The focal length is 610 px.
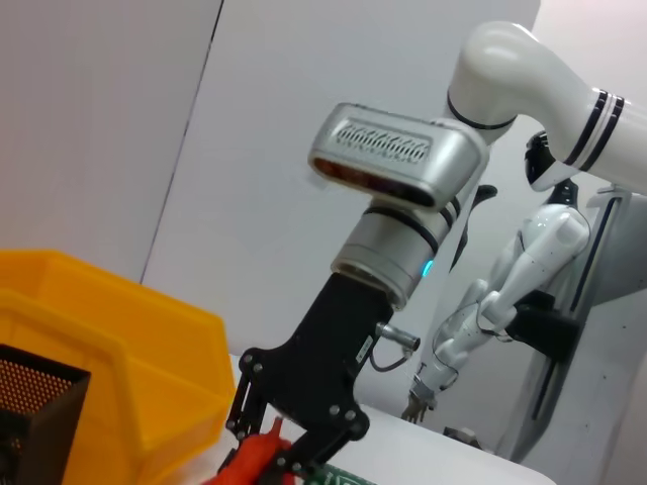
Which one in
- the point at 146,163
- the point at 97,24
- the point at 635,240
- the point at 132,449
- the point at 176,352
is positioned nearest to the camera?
the point at 132,449

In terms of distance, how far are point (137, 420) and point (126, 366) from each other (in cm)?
3.5

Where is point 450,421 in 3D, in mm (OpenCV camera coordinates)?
(548, 727, 2542)

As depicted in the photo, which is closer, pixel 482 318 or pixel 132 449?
pixel 132 449

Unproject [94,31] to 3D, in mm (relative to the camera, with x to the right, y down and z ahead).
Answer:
(-219, -211, 614)

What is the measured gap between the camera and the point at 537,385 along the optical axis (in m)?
2.131

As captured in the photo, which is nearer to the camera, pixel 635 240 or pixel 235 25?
pixel 235 25

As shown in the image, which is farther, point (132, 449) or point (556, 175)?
point (556, 175)

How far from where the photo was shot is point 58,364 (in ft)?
1.158

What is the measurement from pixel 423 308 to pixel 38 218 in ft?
1.596

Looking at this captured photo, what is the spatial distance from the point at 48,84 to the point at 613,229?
189.1 centimetres

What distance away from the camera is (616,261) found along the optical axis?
2.010 meters

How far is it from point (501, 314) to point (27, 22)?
1.813 metres

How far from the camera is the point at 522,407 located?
2.184 metres

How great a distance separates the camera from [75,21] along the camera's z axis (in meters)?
0.582

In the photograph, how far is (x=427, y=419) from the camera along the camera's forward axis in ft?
8.423

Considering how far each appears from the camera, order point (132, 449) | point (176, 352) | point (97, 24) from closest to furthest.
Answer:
point (132, 449) → point (176, 352) → point (97, 24)

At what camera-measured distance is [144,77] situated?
72.3cm

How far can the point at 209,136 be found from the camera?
0.861m

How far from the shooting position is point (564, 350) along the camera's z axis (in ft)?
6.890

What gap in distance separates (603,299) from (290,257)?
59.98 inches

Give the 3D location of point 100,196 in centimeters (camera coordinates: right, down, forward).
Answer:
(-24.9, -5.6, 71.3)

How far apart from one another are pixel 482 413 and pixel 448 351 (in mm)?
559
